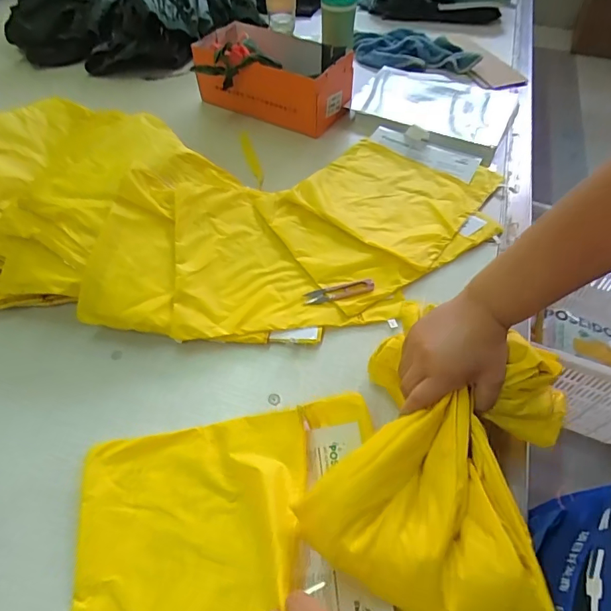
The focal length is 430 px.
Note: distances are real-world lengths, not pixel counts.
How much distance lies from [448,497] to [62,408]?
446mm

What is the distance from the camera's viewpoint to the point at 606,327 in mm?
1572

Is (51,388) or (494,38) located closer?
(51,388)

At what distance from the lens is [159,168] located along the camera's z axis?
0.66 m

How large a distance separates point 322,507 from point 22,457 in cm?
35.1

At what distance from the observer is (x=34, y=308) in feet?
1.99

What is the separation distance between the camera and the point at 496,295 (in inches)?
15.99

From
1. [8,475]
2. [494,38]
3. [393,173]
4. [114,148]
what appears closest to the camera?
[8,475]

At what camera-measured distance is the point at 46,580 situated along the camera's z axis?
415mm

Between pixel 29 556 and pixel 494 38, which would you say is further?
pixel 494 38

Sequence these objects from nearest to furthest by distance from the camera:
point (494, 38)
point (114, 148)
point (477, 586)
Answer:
point (477, 586)
point (114, 148)
point (494, 38)

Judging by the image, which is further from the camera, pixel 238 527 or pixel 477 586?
pixel 238 527

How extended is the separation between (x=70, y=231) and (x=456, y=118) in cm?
92.8

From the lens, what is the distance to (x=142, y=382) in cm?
54.0

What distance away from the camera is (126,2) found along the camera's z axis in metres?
1.03

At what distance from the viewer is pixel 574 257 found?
0.37 meters

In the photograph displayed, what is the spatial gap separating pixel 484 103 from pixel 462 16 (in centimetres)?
45.1

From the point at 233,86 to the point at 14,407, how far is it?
685 millimetres

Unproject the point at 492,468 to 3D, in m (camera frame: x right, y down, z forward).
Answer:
(0.170, 0.149, 0.395)

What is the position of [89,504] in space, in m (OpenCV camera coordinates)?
(-0.224, 0.206, 0.448)

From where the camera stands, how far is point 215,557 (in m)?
0.42

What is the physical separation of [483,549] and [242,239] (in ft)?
1.61

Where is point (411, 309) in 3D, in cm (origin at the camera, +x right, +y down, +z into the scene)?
(12.0, 0.4, 49.3)
